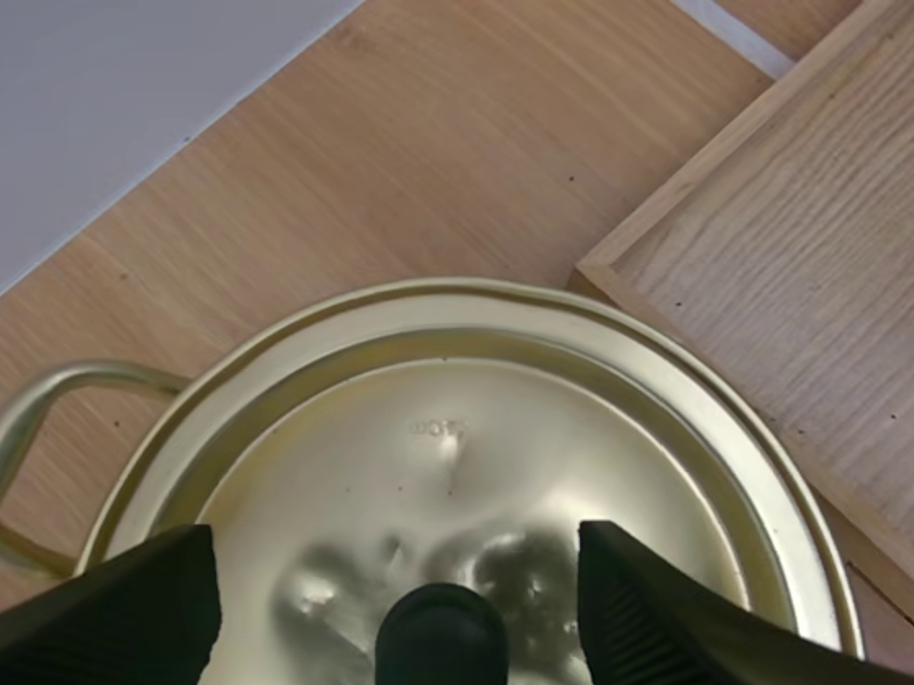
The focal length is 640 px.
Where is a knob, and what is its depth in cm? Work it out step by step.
Position in the image: (439, 664)
Edge pixels: (375, 666), (508, 666)
Size in pixels = 508 - 375 = 133 px
Real size ≈ 2.3 cm
Distance = focal length · real size / size in pixels = 640 · 2.3 / 133 = 11.1 cm
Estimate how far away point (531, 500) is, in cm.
14.4
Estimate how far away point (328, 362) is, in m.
0.15
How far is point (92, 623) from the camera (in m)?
0.08
